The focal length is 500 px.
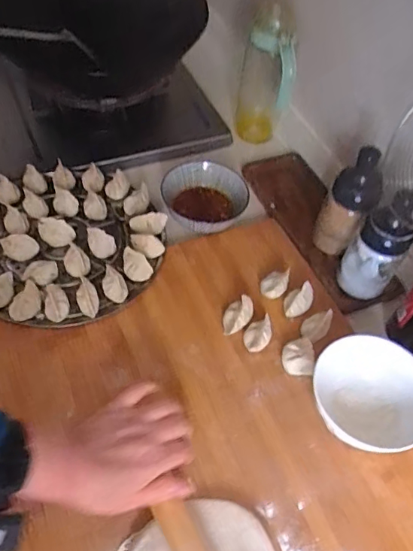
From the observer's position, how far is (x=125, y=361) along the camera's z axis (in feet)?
1.82

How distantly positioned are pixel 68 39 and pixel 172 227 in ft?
1.16

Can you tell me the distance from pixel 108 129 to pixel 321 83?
45.2 centimetres

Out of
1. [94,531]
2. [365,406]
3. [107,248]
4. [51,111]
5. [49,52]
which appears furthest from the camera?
[51,111]

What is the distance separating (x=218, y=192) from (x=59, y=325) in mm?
314

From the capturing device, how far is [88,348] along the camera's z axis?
1.834ft

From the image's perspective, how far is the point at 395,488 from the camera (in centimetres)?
50.8

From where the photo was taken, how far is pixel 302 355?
566 millimetres

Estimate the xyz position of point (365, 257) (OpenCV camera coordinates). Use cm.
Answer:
(19.2, -2.1, 61.9)

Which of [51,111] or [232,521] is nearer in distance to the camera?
[232,521]

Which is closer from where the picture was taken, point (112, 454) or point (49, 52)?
point (112, 454)

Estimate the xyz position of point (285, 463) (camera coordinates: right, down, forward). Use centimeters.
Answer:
(8.1, 19.2, 50.9)

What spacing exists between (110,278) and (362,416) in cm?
32.4

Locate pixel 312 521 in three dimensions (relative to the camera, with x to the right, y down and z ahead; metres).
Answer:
(0.102, 0.237, 0.476)

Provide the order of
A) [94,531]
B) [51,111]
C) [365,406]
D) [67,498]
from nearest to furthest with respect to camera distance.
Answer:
[67,498] < [94,531] < [365,406] < [51,111]

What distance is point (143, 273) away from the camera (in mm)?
622

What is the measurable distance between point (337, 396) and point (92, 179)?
443mm

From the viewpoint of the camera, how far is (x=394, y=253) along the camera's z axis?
0.61 meters

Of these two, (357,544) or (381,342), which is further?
(381,342)

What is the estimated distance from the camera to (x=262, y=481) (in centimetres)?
49.7

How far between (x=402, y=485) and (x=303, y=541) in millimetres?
123

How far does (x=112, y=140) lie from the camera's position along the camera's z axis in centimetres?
92.3

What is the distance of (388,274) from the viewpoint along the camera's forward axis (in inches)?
24.95
